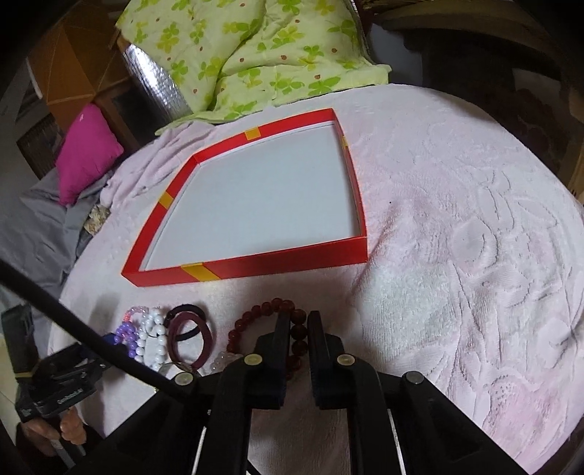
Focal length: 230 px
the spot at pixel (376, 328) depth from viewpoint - 131 millimeters
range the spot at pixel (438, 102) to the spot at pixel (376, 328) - 457 millimeters
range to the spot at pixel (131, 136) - 701 millimeters
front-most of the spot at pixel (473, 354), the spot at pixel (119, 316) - the spot at pixel (473, 354)
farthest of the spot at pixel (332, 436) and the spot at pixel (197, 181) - the spot at pixel (197, 181)
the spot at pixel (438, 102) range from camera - 298 millimeters
